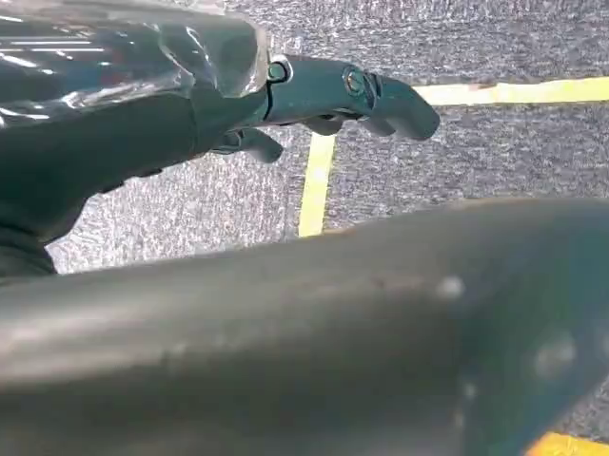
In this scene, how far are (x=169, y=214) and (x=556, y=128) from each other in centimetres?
54.8

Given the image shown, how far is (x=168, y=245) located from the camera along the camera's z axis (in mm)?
664

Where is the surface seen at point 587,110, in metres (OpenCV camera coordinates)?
(0.305, -0.127, 0.424)

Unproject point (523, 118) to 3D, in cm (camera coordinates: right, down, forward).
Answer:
(24.9, -12.5, 45.1)

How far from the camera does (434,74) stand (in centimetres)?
49.8

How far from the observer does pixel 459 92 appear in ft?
1.588

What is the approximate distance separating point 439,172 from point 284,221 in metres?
0.216

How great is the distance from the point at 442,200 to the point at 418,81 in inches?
6.04

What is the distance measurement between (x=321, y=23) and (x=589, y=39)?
0.329 m

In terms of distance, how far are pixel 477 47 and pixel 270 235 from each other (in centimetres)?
35.5

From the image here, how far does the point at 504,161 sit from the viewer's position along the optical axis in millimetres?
458

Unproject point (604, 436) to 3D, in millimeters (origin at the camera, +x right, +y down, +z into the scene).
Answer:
(311, 217, 403)

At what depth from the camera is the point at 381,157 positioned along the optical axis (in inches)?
20.58

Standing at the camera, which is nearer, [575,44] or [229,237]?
[575,44]

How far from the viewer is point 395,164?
20.24 inches

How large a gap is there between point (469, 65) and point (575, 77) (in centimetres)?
11.4

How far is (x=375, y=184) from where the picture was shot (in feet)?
1.720

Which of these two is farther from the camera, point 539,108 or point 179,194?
point 179,194

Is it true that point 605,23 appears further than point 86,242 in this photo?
No

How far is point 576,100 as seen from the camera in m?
0.429

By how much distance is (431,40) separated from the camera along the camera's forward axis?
0.502 meters
